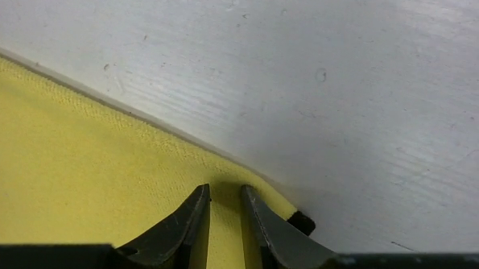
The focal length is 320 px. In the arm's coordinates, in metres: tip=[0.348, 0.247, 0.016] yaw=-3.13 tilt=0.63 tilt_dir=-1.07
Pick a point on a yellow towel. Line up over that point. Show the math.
Yellow towel: pixel (63, 167)
Where the gripper would land: (228, 188)
Offset right in the image ~ -0.105 m
Offset up in the image ~ -0.003 m
Image right, in the arm's axes = (cos(yaw), sin(yaw)) = (cos(-3.13), sin(-3.13)) = (-1.000, -0.012)
Image up, in the arm's axes = (-sin(yaw), cos(yaw)) = (0.012, -1.000)
Move = offset right * image right + offset up * image up = -0.105 * (-1.000, -0.012) + (-0.003) * (0.012, -1.000) = (0.105, 0.004) m
Target = tip + move = (0.348, 0.247) + (0.105, 0.004) = (0.453, 0.251) m
Length of the move = sqrt(0.105**2 + 0.004**2) = 0.105 m
Lined up before moving (within 0.02 m)? 0.105 >= 0.02, so no
